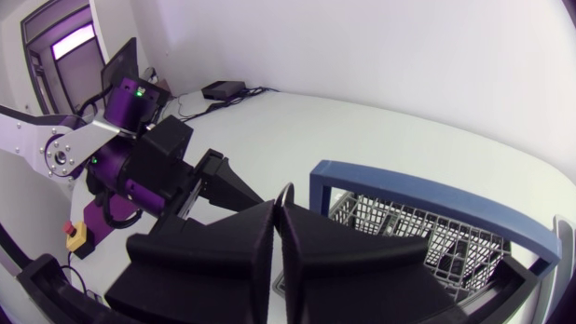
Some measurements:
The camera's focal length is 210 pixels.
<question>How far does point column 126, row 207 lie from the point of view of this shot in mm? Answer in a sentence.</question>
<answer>From the viewpoint of this photo, point column 126, row 207 is 443 millimetres away.</answer>
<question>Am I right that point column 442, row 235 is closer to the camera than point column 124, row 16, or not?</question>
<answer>Yes.</answer>
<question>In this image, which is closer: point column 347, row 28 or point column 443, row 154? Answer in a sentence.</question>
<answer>In the comparison between point column 347, row 28 and point column 443, row 154, the closer to the camera is point column 443, row 154.</answer>
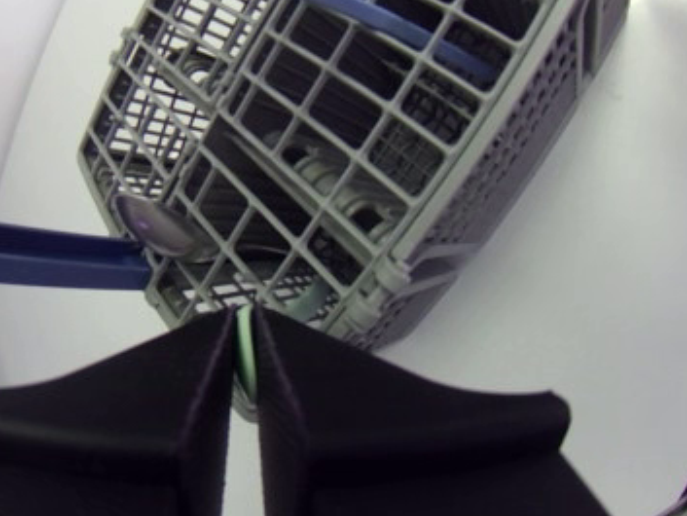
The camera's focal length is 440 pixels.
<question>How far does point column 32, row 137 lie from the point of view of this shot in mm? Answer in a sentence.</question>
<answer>From the viewpoint of this photo, point column 32, row 137 is 459 millimetres away.</answer>
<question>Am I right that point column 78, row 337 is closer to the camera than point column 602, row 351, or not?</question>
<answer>No.</answer>
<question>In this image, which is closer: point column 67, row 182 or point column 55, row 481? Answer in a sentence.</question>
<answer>In the comparison between point column 67, row 182 and point column 55, row 481, the closer to the camera is point column 55, row 481.</answer>
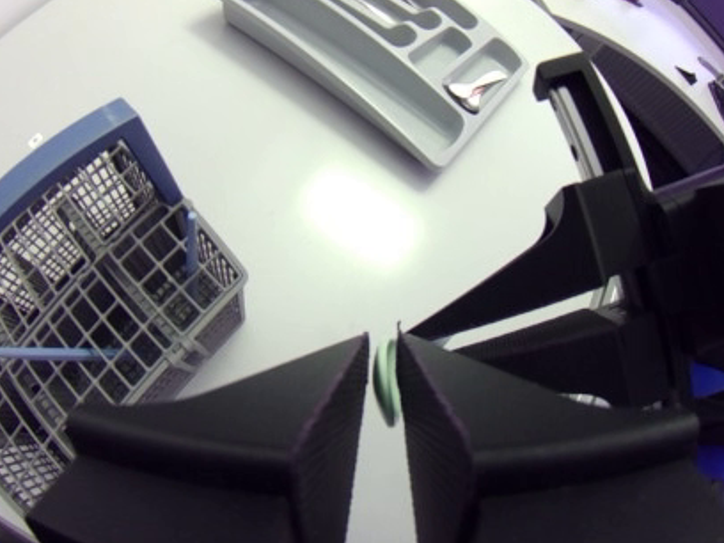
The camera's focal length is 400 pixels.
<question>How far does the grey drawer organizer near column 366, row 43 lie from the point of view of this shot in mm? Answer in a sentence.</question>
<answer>From the viewpoint of this photo, the grey drawer organizer near column 366, row 43 is 410 millimetres away.</answer>
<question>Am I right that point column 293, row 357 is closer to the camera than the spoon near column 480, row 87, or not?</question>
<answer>Yes.</answer>
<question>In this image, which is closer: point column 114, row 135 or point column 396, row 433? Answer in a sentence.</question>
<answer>In the comparison between point column 114, row 135 and point column 396, row 433, the closer to the camera is point column 114, row 135.</answer>
